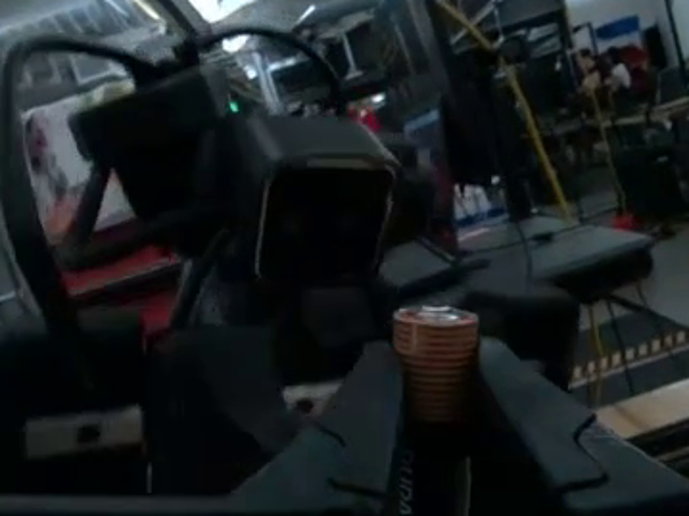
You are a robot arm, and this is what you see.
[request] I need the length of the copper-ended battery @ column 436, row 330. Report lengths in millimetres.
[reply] 18 mm.
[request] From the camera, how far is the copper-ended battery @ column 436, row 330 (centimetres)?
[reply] 9.5 cm.
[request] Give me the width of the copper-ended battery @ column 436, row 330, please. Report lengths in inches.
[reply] 0.4 in.
